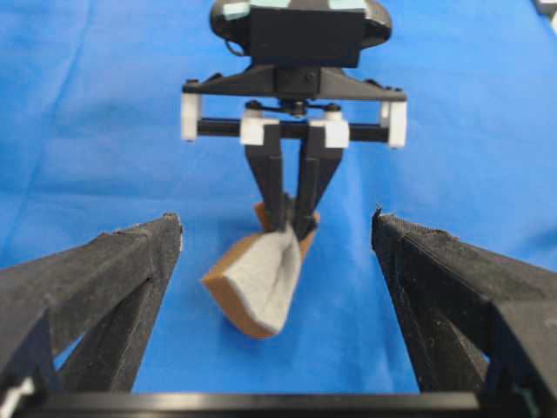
Guess how far the spot at pixel 495,57 is from the lens. Round it.
Roughly 57 cm

What is the direct line distance between the spot at pixel 76,127 and the spot at pixel 191,180? Round it.
Roughly 12 cm

If you measured straight from the spot at pixel 534,182 to the spot at pixel 205,175 with a ruler, what would you get? Round it.
Roughly 28 cm

What is the depth value of the spot at pixel 534,182? Round it.
Roughly 47 cm

Which object has the greater depth, the spot at pixel 546,69 or the spot at pixel 76,127?
The spot at pixel 546,69

